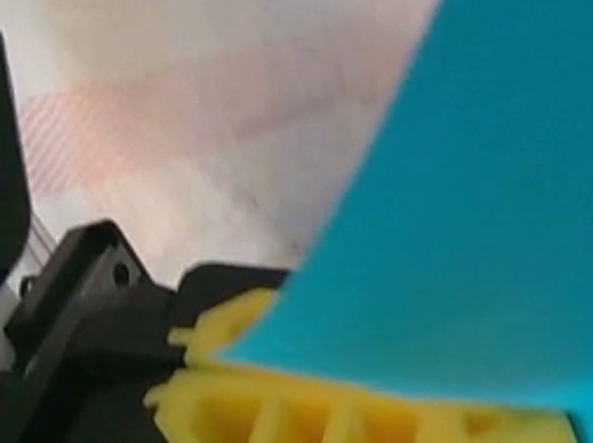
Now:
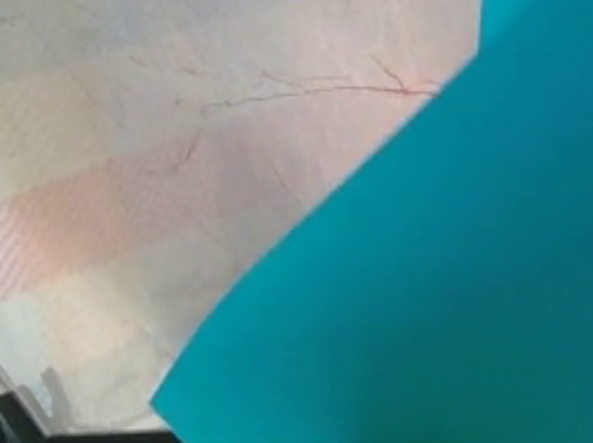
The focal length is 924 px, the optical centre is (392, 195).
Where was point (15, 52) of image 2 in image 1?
out of view
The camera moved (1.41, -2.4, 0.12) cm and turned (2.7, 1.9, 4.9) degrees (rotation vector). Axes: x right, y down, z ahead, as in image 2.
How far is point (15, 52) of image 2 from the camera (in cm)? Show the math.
In image 1: out of view, so can't triangulate
Depth by eye ≈ 26.8 cm
